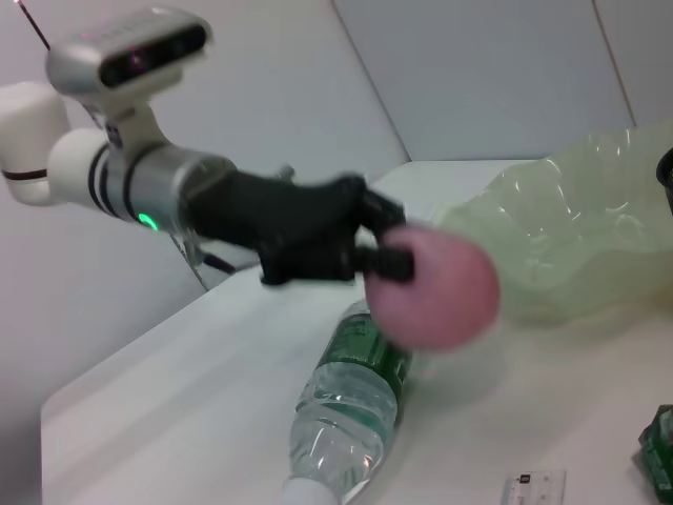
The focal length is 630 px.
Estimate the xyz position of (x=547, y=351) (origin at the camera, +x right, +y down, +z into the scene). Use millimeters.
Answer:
(130, 62, 408)

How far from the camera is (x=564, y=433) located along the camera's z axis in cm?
34.1

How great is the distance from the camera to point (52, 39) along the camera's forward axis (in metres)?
0.786

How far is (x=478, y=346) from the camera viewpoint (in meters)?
0.447

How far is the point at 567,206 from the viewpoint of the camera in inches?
20.89

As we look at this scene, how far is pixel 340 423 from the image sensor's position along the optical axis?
378 mm

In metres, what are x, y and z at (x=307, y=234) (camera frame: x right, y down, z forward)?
(-0.018, -0.010, 0.324)

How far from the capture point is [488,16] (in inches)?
25.58

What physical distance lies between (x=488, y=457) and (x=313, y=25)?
0.688 meters

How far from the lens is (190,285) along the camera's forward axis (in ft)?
2.937

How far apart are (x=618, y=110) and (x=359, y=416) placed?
15.31 inches

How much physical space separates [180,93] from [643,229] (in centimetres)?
60.3

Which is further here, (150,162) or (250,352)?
(250,352)

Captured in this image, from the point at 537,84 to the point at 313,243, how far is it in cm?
41.9

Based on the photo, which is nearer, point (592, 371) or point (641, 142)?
point (592, 371)

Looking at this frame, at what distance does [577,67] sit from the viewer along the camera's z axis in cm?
59.5

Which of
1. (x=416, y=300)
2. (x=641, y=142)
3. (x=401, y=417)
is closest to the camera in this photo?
(x=416, y=300)

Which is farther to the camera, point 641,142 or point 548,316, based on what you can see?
point 641,142

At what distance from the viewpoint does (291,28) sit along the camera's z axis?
2.859 feet

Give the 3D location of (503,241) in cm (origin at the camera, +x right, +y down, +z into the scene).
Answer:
(13.1, -1.0, 52.3)

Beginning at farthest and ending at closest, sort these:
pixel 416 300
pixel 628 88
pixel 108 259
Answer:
1. pixel 108 259
2. pixel 628 88
3. pixel 416 300

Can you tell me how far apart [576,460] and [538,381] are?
0.070m
